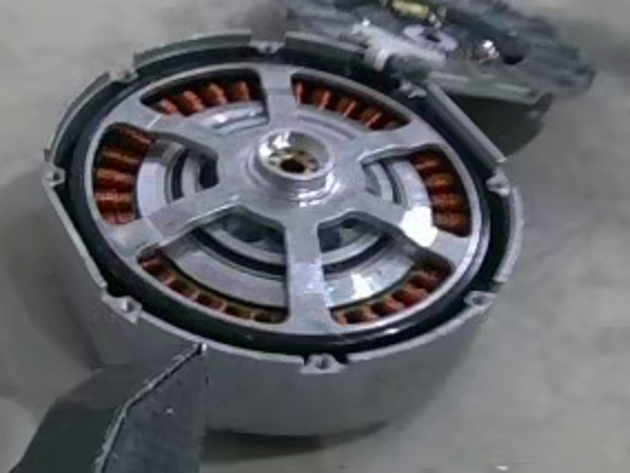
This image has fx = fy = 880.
1. How far away from the viewer does point (549, 32) sit (m)? No need to be exact.
0.24 m.
2. Point (225, 185) is how far from the camera (m)? No need to be exact.
0.15 m.
3. Judging from the image, how far is point (218, 25) from point (480, 309) (m)? No need to be exact.
0.13 m.
